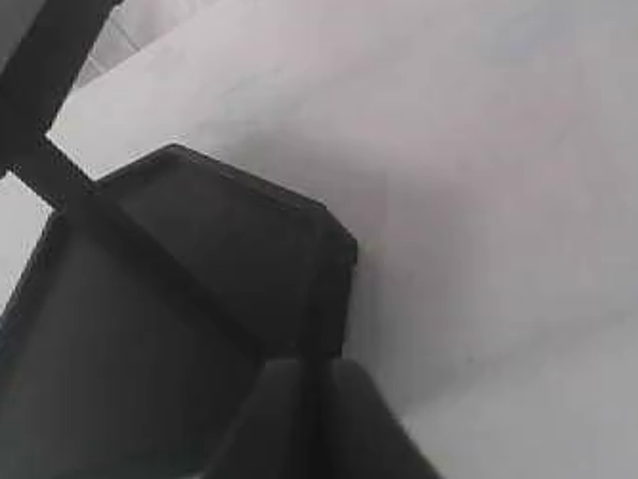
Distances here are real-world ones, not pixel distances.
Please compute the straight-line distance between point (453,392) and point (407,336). 37 millimetres
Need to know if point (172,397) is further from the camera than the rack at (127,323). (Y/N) N
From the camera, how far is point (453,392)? 332 millimetres
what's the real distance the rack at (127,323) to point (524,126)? 207 millimetres
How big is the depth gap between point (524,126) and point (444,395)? 77 millimetres
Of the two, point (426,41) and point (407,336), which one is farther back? point (426,41)
